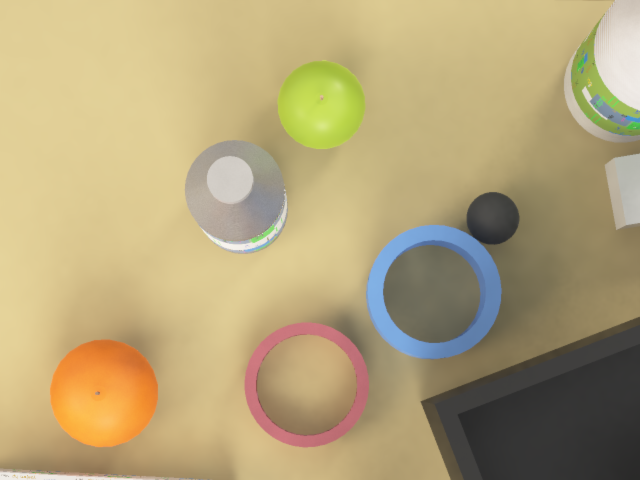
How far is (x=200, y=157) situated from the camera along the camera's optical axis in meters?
1.253

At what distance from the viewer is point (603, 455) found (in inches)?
54.65

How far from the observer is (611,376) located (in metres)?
1.393

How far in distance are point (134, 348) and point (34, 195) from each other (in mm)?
147

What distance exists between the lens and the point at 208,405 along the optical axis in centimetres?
139.4

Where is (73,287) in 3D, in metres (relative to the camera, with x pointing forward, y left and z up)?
(1.401, 0.188, -0.036)

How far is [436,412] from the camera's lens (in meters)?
1.238

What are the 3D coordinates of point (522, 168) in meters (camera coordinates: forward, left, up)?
(1.408, -0.155, 0.055)

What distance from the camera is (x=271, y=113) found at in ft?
4.629

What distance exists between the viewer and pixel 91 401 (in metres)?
1.321

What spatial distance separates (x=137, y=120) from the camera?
4.627ft

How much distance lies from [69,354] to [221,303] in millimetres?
126

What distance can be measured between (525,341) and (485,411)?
62 mm

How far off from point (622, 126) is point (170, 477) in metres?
0.427
